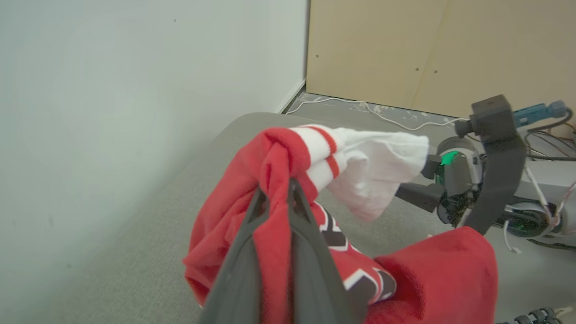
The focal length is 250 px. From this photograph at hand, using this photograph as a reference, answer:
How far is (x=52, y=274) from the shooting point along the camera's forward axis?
32.6cm

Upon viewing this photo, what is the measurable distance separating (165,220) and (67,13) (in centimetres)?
30.0

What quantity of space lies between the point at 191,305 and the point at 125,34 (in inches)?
15.31

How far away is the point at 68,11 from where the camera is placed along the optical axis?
0.275 metres

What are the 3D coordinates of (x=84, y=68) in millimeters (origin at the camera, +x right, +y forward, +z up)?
(-277, 307, 128)

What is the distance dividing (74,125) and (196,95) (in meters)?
0.246

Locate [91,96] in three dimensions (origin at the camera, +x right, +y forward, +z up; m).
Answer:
(-0.281, 0.326, 0.093)

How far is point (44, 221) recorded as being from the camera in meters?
0.304

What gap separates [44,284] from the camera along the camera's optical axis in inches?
12.50

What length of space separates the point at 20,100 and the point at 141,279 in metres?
0.256

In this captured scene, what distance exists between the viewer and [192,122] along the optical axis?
52.5 cm

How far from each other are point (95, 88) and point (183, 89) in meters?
0.171

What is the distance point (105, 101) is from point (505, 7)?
46.70 inches

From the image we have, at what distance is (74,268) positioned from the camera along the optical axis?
35.7 centimetres

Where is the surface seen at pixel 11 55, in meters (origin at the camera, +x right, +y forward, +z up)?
(-0.305, 0.235, 0.119)

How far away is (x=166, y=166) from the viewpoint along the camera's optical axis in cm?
48.6

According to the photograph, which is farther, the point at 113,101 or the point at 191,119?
the point at 191,119

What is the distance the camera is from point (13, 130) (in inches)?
9.92

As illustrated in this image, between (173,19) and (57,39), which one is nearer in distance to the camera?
(57,39)

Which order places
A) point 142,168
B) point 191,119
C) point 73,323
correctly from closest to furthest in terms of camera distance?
point 73,323
point 142,168
point 191,119

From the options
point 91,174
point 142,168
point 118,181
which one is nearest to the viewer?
point 91,174

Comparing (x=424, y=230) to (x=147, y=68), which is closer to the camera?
(x=424, y=230)

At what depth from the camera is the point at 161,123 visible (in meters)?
0.450
